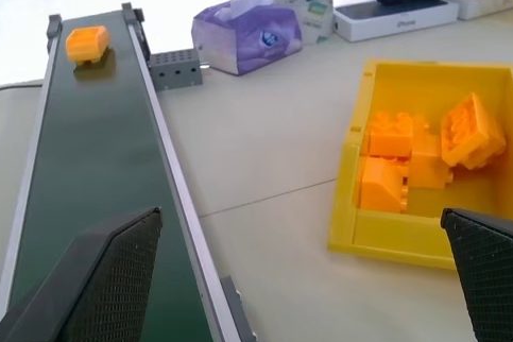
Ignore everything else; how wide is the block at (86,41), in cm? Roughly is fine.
Around 4 cm, I'd say.
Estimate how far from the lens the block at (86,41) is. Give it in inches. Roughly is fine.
The depth is 17 in.
